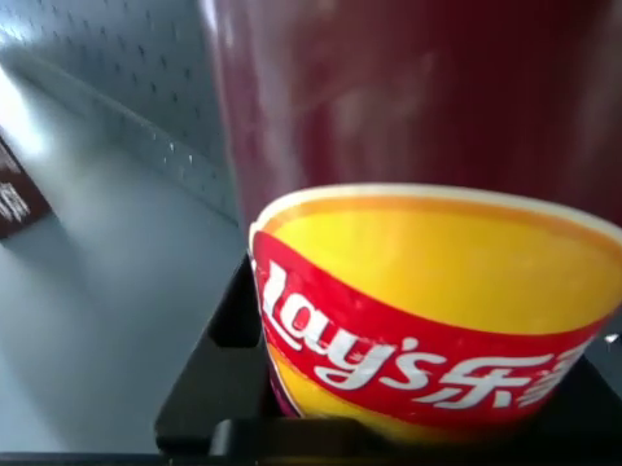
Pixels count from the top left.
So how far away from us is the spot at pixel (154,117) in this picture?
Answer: Approximately 33.0 centimeters
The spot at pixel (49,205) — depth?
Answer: Approximately 38.7 centimeters
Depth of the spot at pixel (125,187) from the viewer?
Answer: Approximately 39.4 centimeters
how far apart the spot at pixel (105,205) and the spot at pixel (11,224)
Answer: Approximately 6.9 centimeters
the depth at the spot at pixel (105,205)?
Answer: Approximately 38.2 centimeters
